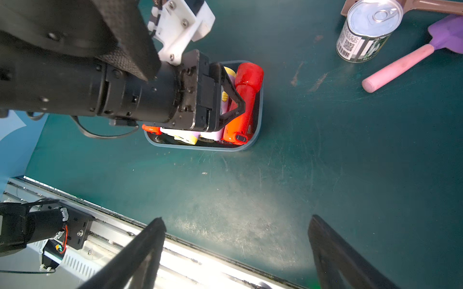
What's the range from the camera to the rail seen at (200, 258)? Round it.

12 in

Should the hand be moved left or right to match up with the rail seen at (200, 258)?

Left

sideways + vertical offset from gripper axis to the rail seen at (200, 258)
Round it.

2 in left, 10 in down

